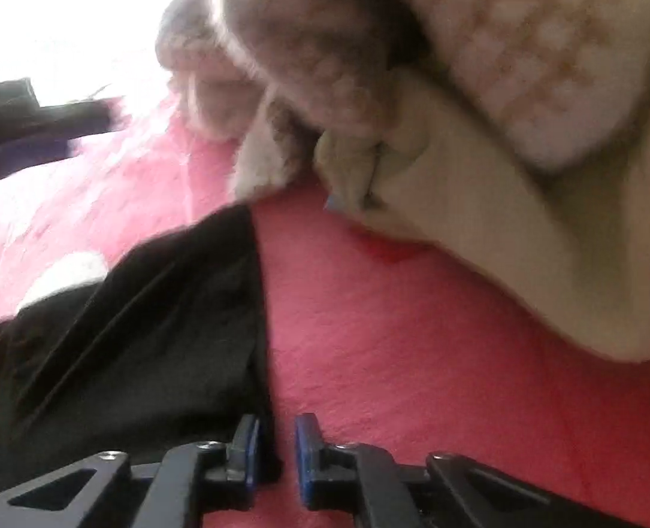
nearest to cam (the spot at [439, 354]|the spot at [114, 238]) - the spot at [439, 354]
line length the spot at [77, 484] to the spot at [625, 199] - 5.9 inches
viewer distance to the spot at [237, 328] - 7.5 inches
viewer distance to the spot at [625, 199] - 4.1 inches
the spot at [573, 86] z-depth - 3.6 inches
